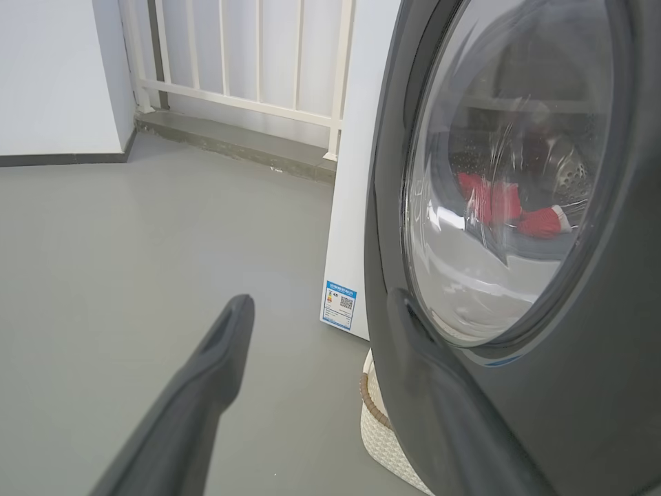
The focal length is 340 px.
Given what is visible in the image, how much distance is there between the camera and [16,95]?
1.07 m

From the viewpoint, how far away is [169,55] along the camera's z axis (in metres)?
1.30

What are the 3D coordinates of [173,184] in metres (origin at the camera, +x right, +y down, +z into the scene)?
(-0.561, -0.224, 1.181)

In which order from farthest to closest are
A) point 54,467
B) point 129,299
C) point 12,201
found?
point 12,201 → point 129,299 → point 54,467

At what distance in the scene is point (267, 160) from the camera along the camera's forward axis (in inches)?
50.50

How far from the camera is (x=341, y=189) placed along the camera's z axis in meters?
0.53

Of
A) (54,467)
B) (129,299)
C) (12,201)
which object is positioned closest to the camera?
(54,467)

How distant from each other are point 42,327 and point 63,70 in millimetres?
965

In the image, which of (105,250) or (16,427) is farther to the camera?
(105,250)

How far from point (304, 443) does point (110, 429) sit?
0.939ft

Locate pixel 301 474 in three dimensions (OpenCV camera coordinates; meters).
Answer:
(-0.040, 0.317, 0.463)

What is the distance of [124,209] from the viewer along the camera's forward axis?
101.3 cm

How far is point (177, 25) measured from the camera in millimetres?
1217

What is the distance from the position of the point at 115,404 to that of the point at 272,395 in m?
0.24

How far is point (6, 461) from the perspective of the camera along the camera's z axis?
0.42 meters

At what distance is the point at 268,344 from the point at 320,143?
0.88 metres

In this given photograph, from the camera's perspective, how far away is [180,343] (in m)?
0.63

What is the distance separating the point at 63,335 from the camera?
0.61 metres

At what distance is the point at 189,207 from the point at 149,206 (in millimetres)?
121

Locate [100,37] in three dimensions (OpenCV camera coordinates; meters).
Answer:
(-0.781, -0.715, 1.073)

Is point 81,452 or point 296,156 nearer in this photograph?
point 81,452

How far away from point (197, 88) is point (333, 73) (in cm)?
59.2

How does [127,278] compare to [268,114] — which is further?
[268,114]
